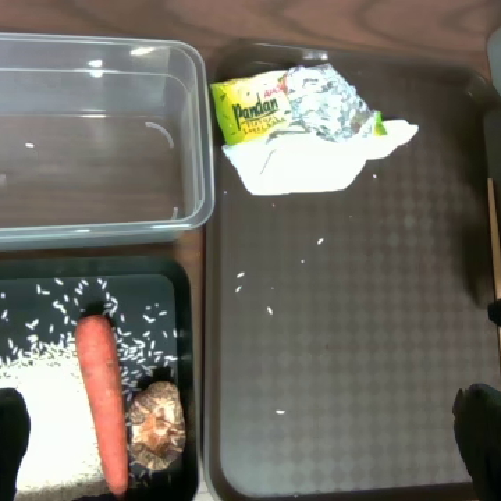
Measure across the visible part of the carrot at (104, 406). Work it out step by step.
True span ≈ 2.4 cm
Edge pixels: (90, 409), (123, 404)
Apparent span = √((123 - 90)² + (409 - 404)²) = 33 px
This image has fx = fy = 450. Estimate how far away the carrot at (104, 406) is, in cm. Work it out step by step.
Distance from the camera = focal length × true span / apparent span = 450 × 2.4 / 33 = 32.7 cm
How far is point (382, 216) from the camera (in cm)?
42.1
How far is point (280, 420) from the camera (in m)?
0.37
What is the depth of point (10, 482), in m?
0.09
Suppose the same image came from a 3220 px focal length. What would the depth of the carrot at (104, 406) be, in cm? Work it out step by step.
Distance from the camera = focal length × true span / apparent span = 3220 × 2.4 / 33 = 234.2 cm
